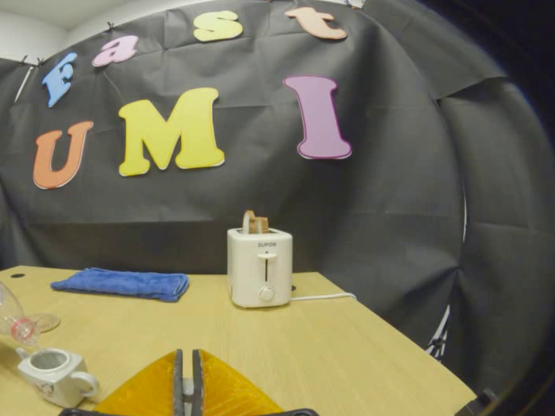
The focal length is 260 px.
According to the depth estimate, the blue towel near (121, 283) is 47.4cm from the camera.
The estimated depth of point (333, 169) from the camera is 67.1cm.
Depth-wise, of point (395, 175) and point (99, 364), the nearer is point (99, 364).
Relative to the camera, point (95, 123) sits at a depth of 69.7cm.
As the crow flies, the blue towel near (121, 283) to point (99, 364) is 33.0cm.
